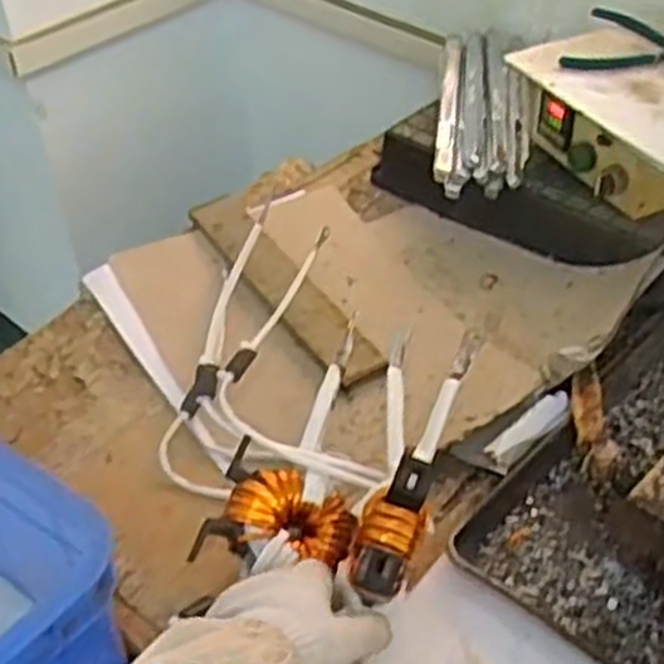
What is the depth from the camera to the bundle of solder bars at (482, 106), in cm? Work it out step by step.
Edges: (498, 33), (485, 195)
Actual span across the view: about 17.8 cm
Span in pixels = sqrt((498 - 485)^2 + (195 - 33)^2) = 163 px
Focal length: about 920 px
Depth = focal length * actual span / span in pixels = 920 * 17.8 / 163 = 100.5 cm
